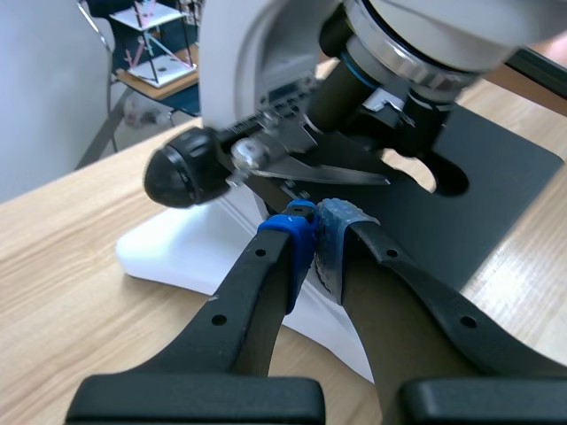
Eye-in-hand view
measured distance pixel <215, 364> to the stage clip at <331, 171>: 12.5 cm
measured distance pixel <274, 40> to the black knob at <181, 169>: 10.0 cm
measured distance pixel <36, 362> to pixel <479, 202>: 34.1 cm
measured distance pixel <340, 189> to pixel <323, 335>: 14.9 cm
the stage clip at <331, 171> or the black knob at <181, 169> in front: the stage clip
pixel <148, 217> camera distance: 38.1 cm
